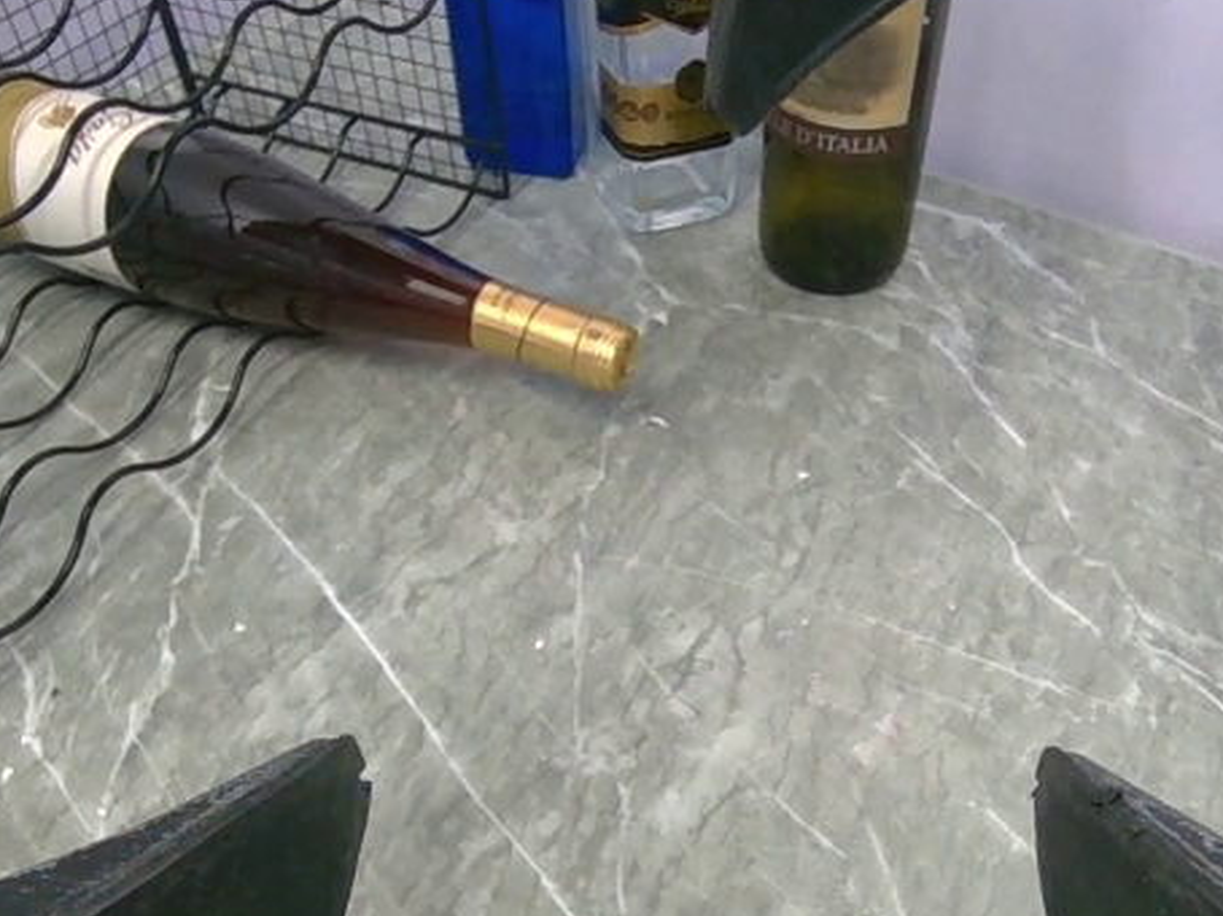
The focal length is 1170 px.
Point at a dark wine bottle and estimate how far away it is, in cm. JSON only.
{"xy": [179, 216], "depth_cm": 47.3}
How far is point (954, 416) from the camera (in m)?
0.51
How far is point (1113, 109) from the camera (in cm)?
62.8
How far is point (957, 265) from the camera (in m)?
0.59
